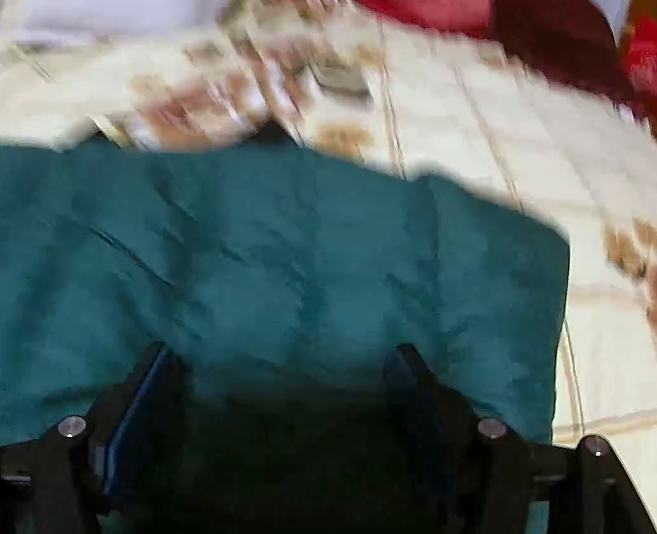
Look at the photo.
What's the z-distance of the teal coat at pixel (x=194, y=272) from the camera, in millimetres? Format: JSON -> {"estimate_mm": 143}
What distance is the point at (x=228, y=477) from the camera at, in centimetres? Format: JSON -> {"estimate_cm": 10.0}
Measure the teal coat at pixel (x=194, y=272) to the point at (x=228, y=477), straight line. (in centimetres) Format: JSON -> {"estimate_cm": 7.8}
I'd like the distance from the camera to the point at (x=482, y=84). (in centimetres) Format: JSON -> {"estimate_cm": 44.2}
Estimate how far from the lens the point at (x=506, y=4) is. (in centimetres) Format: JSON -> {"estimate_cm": 65.3}
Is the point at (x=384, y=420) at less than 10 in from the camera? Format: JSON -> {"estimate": true}
